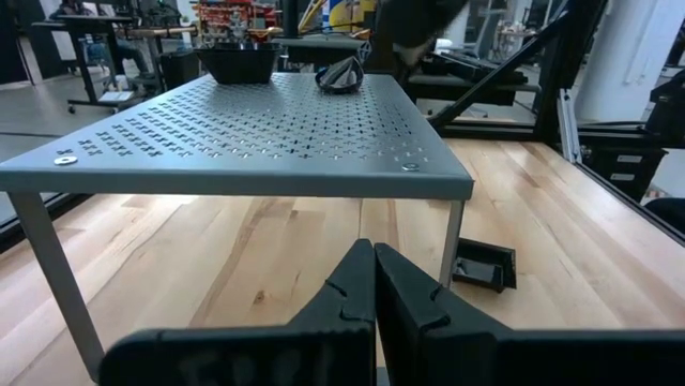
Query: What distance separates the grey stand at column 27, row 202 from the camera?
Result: 0.171 m
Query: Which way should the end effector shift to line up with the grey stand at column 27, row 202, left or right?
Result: left
